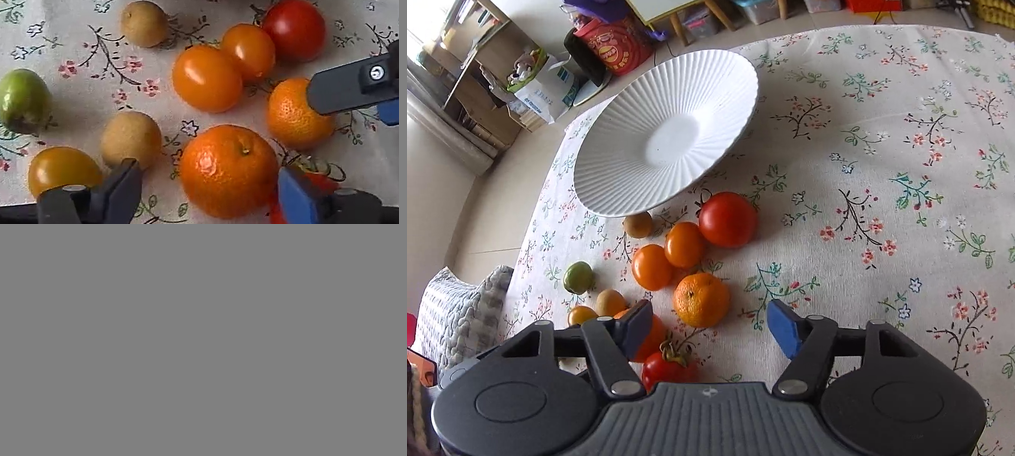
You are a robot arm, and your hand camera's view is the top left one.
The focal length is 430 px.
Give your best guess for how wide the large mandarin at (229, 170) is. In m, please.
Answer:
0.041
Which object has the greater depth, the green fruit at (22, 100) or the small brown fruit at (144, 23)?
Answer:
small brown fruit
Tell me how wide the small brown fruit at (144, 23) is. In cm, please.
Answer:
2.6
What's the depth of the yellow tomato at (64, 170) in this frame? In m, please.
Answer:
0.160
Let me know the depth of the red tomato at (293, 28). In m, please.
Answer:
0.238
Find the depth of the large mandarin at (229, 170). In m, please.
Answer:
0.166
